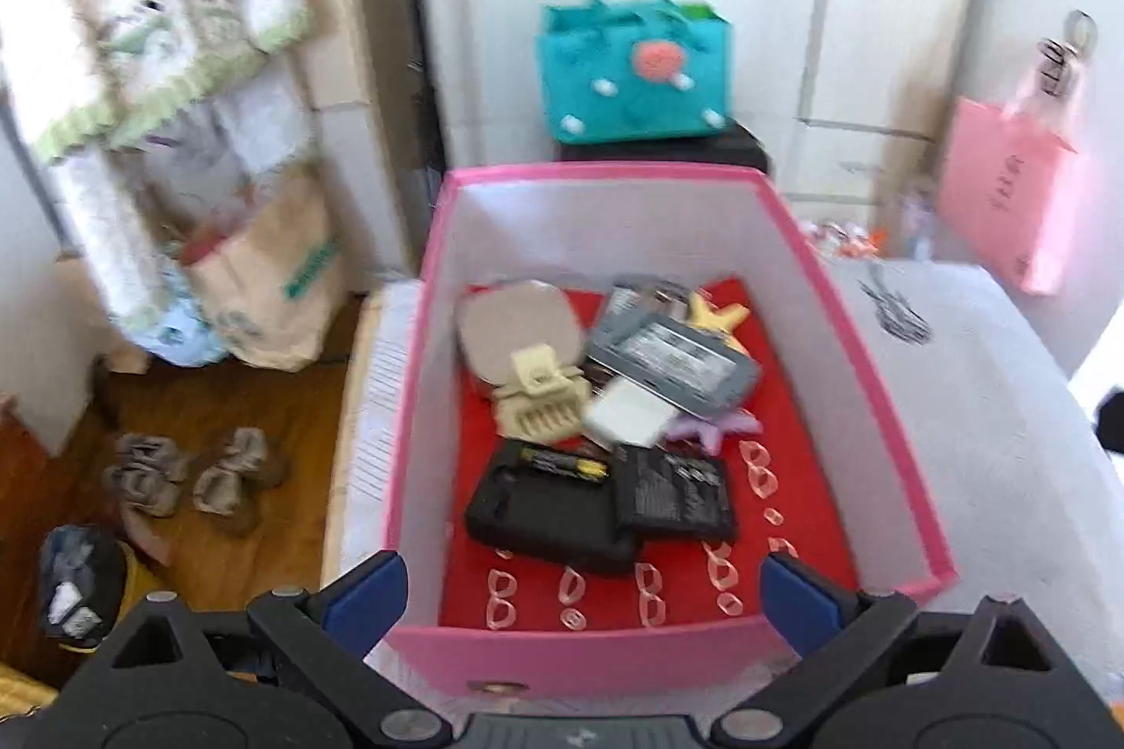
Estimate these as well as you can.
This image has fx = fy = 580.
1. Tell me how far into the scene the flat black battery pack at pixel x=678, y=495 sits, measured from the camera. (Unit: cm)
28 cm
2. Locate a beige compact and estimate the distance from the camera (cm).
x=515, y=328, 35 cm
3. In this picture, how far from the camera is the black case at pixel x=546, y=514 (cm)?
29 cm
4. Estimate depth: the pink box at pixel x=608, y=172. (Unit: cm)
35 cm
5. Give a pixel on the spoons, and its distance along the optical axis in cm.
not in this picture
